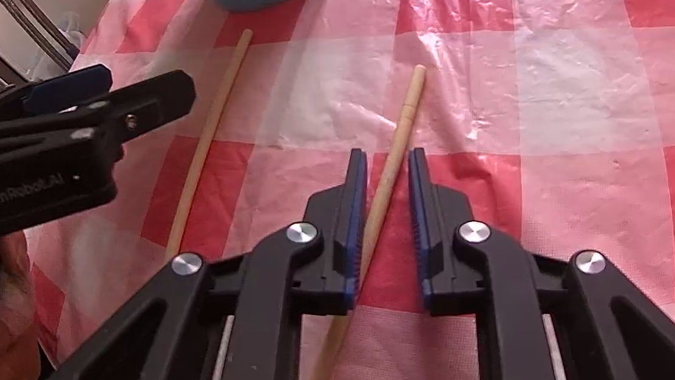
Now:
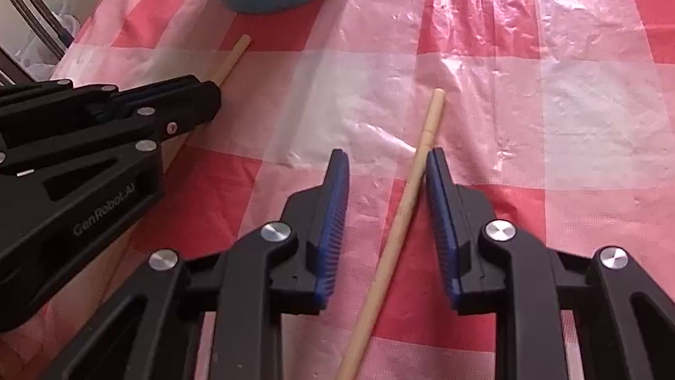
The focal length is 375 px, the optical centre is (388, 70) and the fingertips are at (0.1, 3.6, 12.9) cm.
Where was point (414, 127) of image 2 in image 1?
[394, 102]
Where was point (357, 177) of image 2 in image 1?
[340, 153]
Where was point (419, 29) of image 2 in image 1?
[397, 11]
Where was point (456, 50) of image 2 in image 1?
[432, 28]
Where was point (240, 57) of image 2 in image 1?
[245, 53]
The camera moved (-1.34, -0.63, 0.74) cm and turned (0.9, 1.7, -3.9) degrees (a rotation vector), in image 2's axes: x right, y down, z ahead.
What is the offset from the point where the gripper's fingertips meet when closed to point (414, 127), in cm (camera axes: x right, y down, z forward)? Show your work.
Same point in image 1: (394, 102)
Lens distortion: small
Corrected for the turn = (394, 102) rotated by (-0.9, -1.7, 3.9) degrees = (380, 108)
Parallax in x = 380 - 414 = -34 px
Pixels from centre = 380 - 388 = -8 px
Depth = (focal length · move right - pixels from centre · move ahead) / parallax = (375 · (-1.34) - (-8) · 0.74) / (-34) = (-502.5 - (-5.92)) / (-34) = -496.58 / (-34) = 14.6 cm
Right of the camera = (x - centre x) · depth / focal length = (414 - 388) · 14.6 / 375 = 1.0 cm
Down from the camera = (y - centre y) · depth / focal length = (127 - 70) · 14.6 / 375 = 2.2 cm
Offset = (right, down, depth) - fingertips = (1.0, 2.2, 14.6) - (0.1, 3.6, 12.9) = (0.9, -1.4, 1.7) cm
Is that point where the fingertips would close? no
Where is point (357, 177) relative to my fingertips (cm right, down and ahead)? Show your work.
Same point in image 1: (340, 153)
Lens distortion: small
Corrected for the turn = (340, 153) rotated by (-0.9, -1.7, 3.9) degrees = (323, 156)
Parallax in x = 323 - 357 = -34 px
Pixels from centre = 323 - 388 = -65 px
Depth = (focal length · move right - pixels from centre · move ahead) / parallax = (375 · (-1.34) - (-65) · 0.74) / (-34) = (-502.5 - (-48.1)) / (-34) = -454.4 / (-34) = 13.4 cm
Right of the camera ≈ -1.1 cm
Down from the camera ≈ 4.0 cm
Offset = (right, down, depth) - fingertips = (-1.1, 4.0, 13.4) - (0.1, 3.6, 12.9) = (-1.2, 0.4, 0.5) cm
Is that point where the fingertips would close? yes
